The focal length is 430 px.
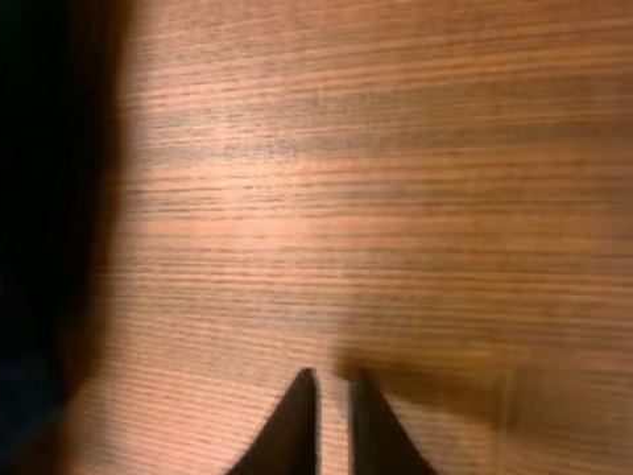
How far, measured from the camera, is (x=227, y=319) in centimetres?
11.4

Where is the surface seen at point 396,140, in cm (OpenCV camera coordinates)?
(1.8, -2.2, 9.6)

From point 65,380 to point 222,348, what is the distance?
5.6cm

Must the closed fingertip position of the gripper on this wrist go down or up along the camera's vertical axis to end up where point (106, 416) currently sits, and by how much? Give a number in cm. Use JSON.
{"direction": "down", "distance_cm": 2.0}

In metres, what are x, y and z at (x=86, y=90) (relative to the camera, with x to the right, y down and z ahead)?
(-0.063, -0.040, 0.120)

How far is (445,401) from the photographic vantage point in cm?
9.9

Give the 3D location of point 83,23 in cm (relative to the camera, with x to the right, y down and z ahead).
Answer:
(-6.2, -5.8, 11.7)

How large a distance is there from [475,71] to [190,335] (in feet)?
0.317

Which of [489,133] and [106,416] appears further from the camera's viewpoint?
[106,416]

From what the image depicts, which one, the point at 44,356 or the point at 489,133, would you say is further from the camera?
the point at 44,356

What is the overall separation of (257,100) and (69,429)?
116 mm

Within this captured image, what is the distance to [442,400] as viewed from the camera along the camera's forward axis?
0.099 meters

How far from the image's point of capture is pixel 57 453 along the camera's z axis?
0.139 meters

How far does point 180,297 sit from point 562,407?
9.7 cm

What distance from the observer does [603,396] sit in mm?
88

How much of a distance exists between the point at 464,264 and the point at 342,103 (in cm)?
4.6

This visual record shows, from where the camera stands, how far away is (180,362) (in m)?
0.121

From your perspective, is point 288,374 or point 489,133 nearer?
point 489,133

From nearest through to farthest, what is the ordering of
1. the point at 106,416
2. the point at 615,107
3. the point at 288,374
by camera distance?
1. the point at 615,107
2. the point at 288,374
3. the point at 106,416

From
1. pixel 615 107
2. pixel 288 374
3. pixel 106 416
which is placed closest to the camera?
pixel 615 107

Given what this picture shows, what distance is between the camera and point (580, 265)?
0.087 m

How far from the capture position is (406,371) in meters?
0.101

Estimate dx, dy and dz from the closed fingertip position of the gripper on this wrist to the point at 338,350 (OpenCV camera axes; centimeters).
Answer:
(0.1, -0.6, 1.1)

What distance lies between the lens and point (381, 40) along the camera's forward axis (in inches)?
3.71

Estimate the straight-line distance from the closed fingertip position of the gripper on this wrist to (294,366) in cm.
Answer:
1.7

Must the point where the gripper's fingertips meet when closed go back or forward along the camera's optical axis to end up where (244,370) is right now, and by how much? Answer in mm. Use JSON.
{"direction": "forward", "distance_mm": 19}

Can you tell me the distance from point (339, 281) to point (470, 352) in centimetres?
3.4
